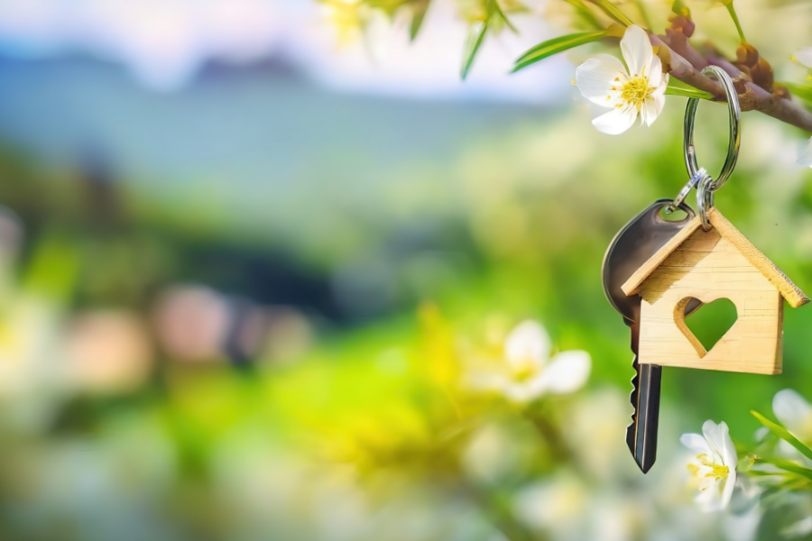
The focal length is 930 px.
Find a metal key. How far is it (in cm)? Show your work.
Location: (628, 307)
Edges: (642, 211), (642, 471)
Size in pixels = 471 − 211 = 260 px
True size ≈ 5.5 cm
Depth = focal length × true size / size in pixels = 930 × 5.5 / 260 = 19.7 cm
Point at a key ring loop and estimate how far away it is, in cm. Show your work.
Location: (732, 142)
Edges: (703, 214), (720, 68)
Size in pixels = √((720 − 703)² + (214 − 68)²) = 147 px
True size ≈ 2.9 cm
Depth = focal length × true size / size in pixels = 930 × 2.9 / 147 = 18.3 cm
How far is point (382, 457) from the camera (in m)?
0.302
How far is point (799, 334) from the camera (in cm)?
38.5
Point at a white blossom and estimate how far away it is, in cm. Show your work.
Location: (534, 367)
Edges: (472, 375), (590, 362)
Size in pixels = √((590 − 472)² + (375 − 362)²) = 119 px
True size ≈ 3.4 cm
Depth = focal length × true size / size in pixels = 930 × 3.4 / 119 = 26.6 cm
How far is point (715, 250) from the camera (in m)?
0.188
